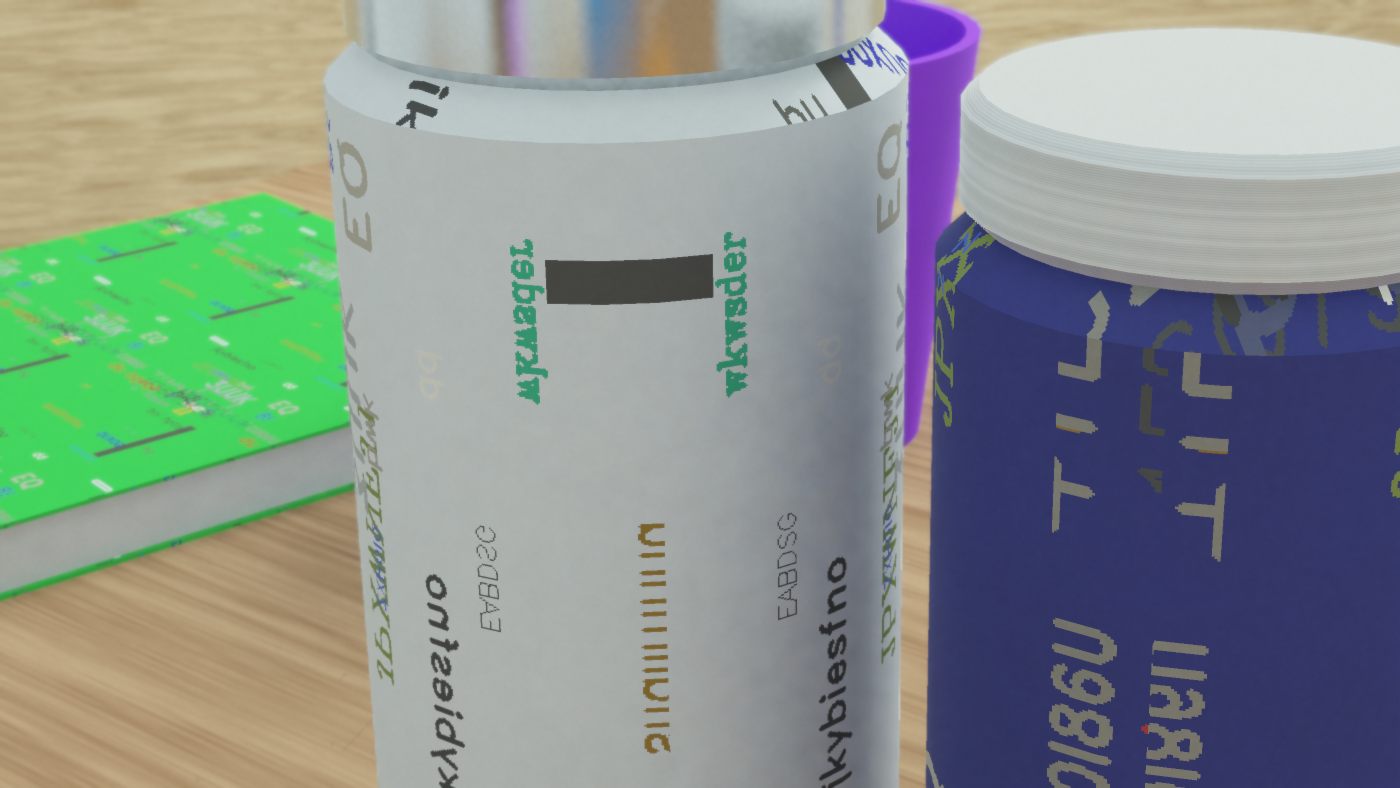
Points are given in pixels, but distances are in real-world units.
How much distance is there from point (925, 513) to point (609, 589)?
0.647 feet

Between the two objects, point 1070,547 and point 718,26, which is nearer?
point 1070,547

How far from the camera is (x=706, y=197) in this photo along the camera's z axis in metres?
0.287

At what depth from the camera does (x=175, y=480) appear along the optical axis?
0.482 metres

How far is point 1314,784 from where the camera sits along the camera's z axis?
266mm

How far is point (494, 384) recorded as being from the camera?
0.297 meters

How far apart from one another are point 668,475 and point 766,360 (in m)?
0.019

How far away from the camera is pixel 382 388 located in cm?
31.0

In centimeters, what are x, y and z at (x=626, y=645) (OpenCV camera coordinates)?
(-0.9, 3.2, 30.7)

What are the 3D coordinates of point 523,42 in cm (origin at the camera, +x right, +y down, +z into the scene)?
(-2.1, -4.1, 28.3)

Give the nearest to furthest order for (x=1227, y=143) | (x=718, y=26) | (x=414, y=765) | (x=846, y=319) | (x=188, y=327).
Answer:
(x=1227, y=143) → (x=718, y=26) → (x=846, y=319) → (x=414, y=765) → (x=188, y=327)

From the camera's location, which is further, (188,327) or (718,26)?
(188,327)

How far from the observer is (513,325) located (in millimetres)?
293

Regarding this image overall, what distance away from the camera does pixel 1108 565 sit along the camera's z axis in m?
0.261

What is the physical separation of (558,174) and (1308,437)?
3.63 inches

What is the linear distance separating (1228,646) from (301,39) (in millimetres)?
3105

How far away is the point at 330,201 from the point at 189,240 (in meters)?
0.088

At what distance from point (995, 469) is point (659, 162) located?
0.178 feet

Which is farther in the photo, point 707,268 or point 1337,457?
point 707,268

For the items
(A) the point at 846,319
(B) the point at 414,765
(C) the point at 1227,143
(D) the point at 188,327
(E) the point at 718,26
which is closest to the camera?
(C) the point at 1227,143

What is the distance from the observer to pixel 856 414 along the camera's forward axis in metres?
0.312

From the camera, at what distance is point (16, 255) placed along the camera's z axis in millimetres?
613

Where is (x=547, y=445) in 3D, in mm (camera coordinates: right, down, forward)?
(-19, 6, 298)
